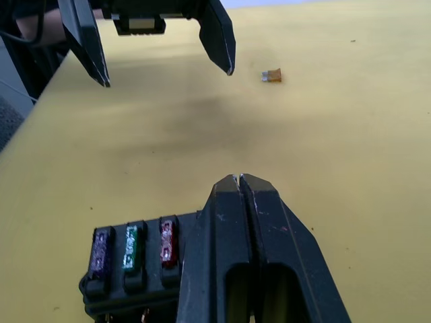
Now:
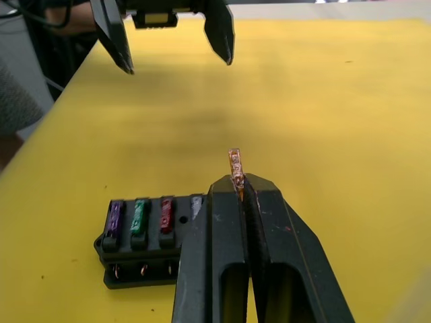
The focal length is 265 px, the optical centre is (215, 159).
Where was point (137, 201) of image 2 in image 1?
[128, 227]
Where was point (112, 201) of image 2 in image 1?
[96, 230]
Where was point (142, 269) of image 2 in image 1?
[142, 316]
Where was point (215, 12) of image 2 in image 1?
moved
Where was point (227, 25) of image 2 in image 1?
moved
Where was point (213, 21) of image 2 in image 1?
moved
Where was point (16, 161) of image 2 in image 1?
out of view
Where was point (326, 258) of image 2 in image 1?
on the gripper
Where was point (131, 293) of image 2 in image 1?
out of view
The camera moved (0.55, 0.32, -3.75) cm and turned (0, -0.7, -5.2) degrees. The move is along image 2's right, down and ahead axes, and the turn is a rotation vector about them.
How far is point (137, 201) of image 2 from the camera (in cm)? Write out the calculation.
In image 1: (128, 227)
Lens distortion: small
With the camera's turn undone = (128, 227) rotated by (0, 0.7, 5.2) degrees = (126, 219)
Shift in y = 219 - 201 = 18 px
Pixels from centre = 219 - 159 = 60 px
Depth = (focal length * move down - pixels from centre * move ahead) / shift = (265 * 0.32 - 60 * (-3.75)) / 18 = (84.8 - (-225)) / 18 = 309.8 / 18 = 17.2 cm
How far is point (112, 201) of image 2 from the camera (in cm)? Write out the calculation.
In image 1: (96, 230)
Lens distortion: small
With the camera's turn undone = (96, 230) rotated by (0, 0.7, 5.2) degrees = (94, 219)
Shift in x = 94 - 112 = -18 px
Pixels from centre = 94 - 215 = -121 px
Depth = (focal length * move right - pixels from centre * move ahead) / shift = (265 * 0.55 - (-121) * (-3.75)) / (-18) = (145.75 - 453.75) / (-18) = -308 / (-18) = 17.1 cm
